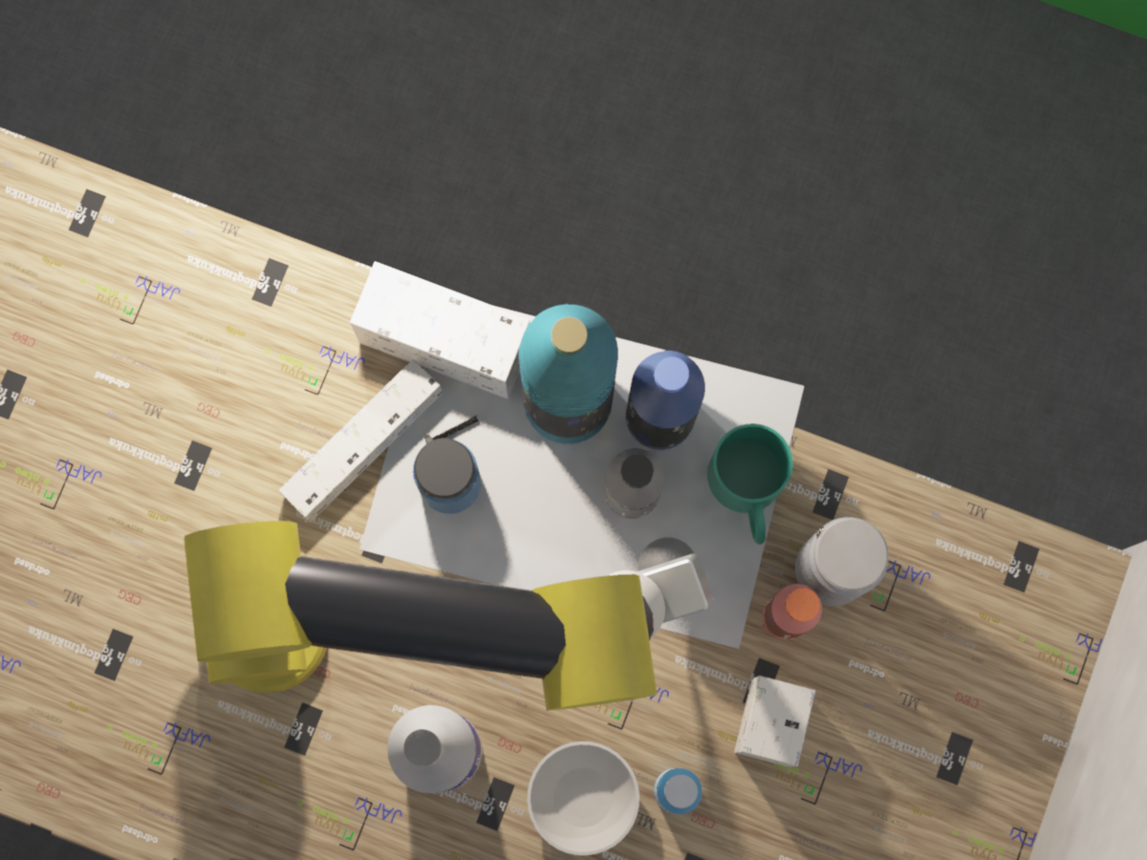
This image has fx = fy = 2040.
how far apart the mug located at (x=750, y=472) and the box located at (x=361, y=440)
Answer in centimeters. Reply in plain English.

Straight-line distance, the mug located at (x=750, y=472) to the box located at (x=361, y=440): 38 centimetres.

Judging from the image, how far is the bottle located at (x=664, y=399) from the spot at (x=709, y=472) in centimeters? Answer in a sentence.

The Euclidean distance from the bottle located at (x=664, y=399) to the spot at (x=709, y=472) measures 17 centimetres.

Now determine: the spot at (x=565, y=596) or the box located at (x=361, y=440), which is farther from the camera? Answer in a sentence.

Looking at the spot at (x=565, y=596) and the box located at (x=361, y=440), the one further back is the box located at (x=361, y=440).

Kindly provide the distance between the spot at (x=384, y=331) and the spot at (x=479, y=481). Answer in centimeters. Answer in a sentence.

The Euclidean distance from the spot at (x=384, y=331) to the spot at (x=479, y=481) measures 17 centimetres.

